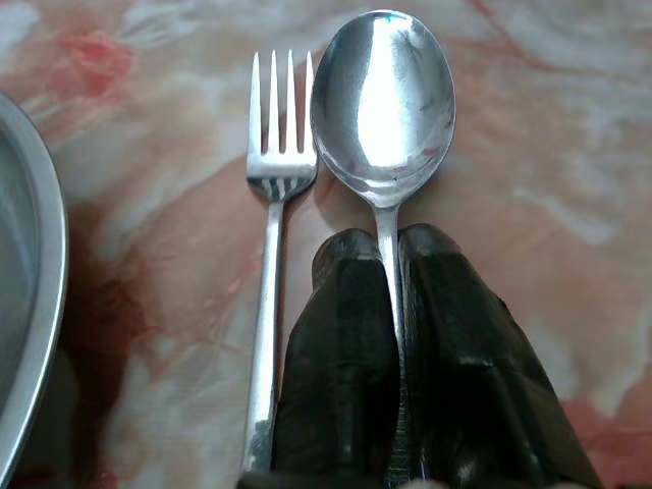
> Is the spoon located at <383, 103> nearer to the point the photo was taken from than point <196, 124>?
yes
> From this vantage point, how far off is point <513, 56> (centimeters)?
17.1
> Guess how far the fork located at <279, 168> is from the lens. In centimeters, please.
13.3
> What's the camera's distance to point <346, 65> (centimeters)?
12.3
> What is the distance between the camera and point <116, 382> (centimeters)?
10.4
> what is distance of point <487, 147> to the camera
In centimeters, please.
14.2
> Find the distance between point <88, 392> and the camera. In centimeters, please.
10.3
